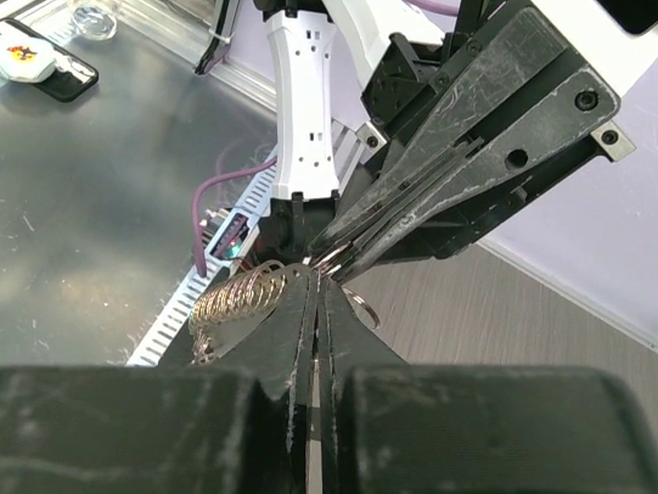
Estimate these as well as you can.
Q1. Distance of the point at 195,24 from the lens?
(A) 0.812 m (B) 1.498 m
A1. (A)

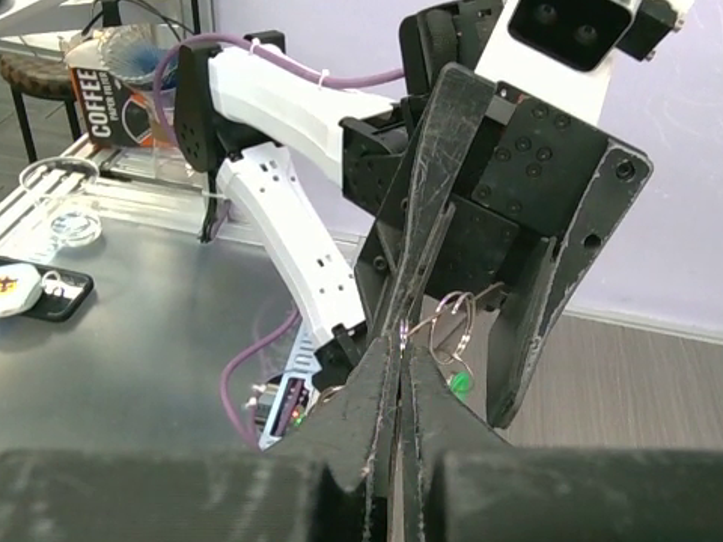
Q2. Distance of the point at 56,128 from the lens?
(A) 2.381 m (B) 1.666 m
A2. (A)

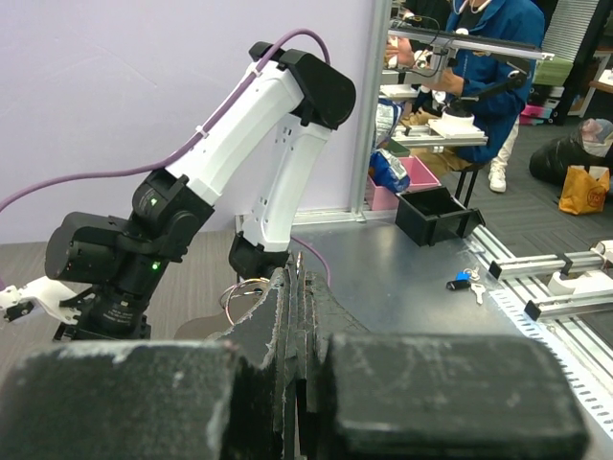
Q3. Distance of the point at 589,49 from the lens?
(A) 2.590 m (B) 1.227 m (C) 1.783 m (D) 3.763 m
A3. (D)

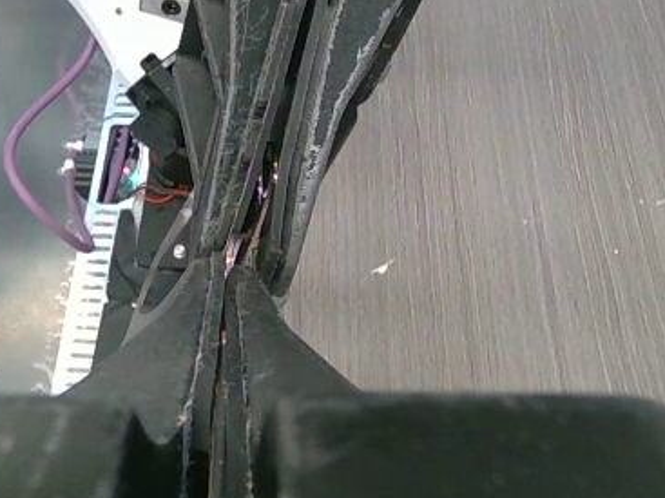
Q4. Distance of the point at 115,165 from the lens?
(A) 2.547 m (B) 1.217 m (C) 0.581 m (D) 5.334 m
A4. (C)

